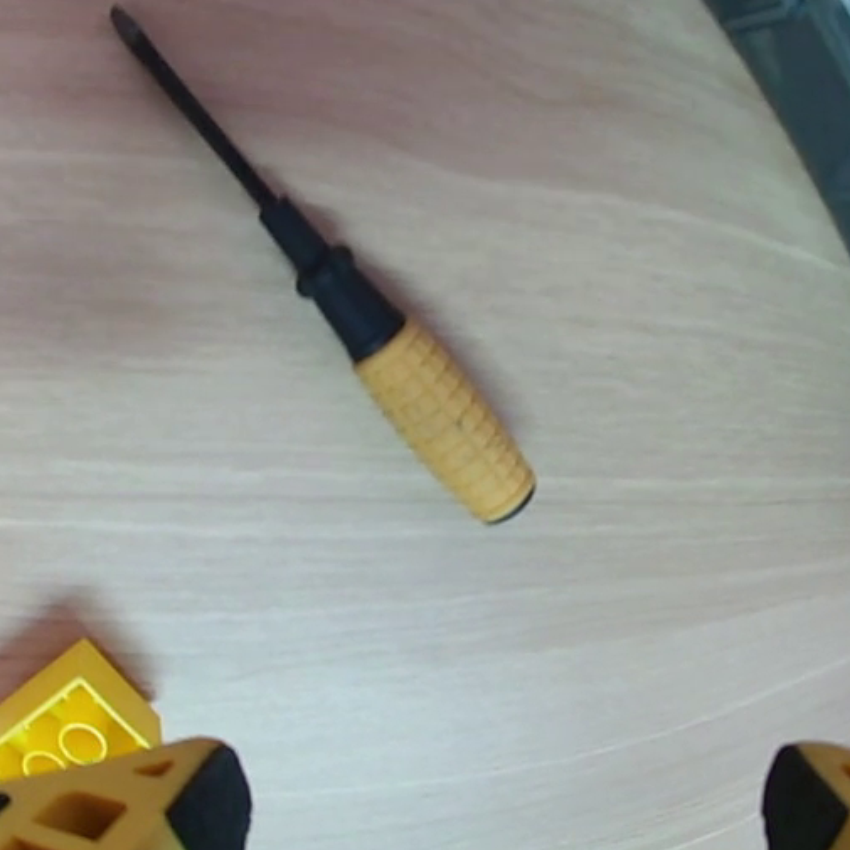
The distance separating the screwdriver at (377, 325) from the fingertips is 10.3 centimeters.
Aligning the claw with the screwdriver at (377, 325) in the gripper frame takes 2.9 centimeters left and 3.5 centimeters up.
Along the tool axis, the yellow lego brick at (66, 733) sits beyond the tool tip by 3.1 centimeters.
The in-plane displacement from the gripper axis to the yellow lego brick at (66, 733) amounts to 10.9 centimeters left and 4.3 centimeters down.
